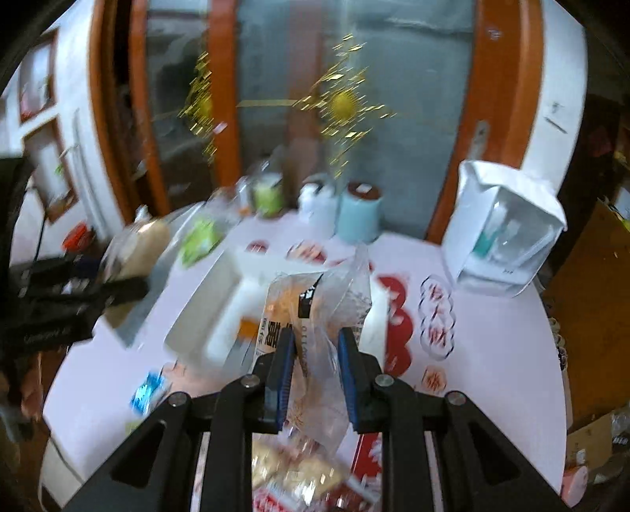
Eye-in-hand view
the white tray at <236, 307> depth estimate = 44.2 cm
range to the point at <425, 245> = 62.7 cm
less depth (the point at <368, 155> vs the point at <225, 376>) = the point at <225, 376>
the point at <266, 370> distance from lens = 8.2 cm
the point at <216, 351>/the point at <458, 308> farther from lens = the point at <458, 308>
the point at <397, 90> depth estimate = 44.9 cm
